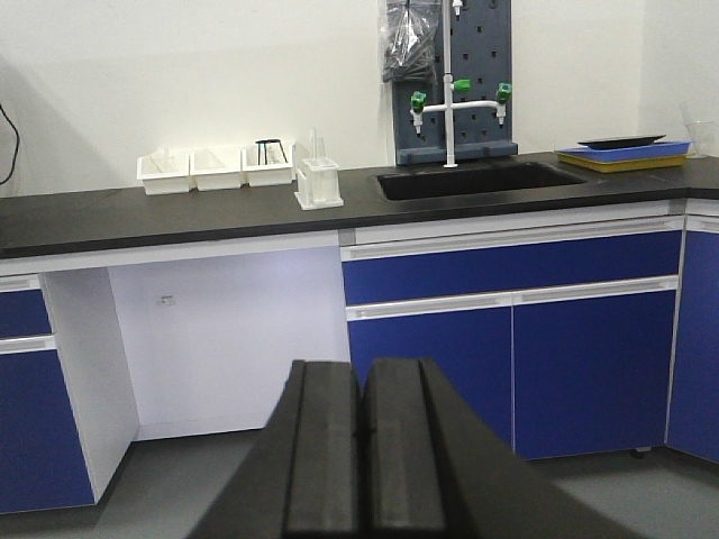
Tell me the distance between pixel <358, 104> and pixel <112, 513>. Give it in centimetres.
139.2

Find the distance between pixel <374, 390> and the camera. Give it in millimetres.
100

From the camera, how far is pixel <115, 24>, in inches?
69.1

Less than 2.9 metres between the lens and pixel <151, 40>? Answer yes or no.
Yes

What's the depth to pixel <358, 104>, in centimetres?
185.2

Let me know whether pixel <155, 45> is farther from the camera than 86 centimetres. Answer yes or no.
Yes

